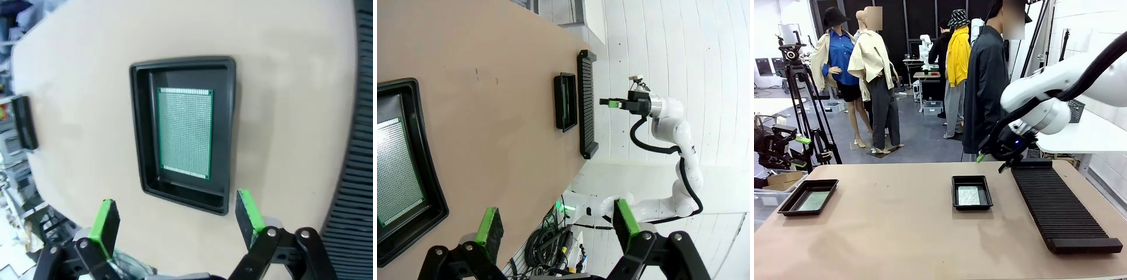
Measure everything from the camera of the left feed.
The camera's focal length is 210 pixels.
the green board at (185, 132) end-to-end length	12.0 cm.
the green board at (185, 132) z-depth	28.1 cm.
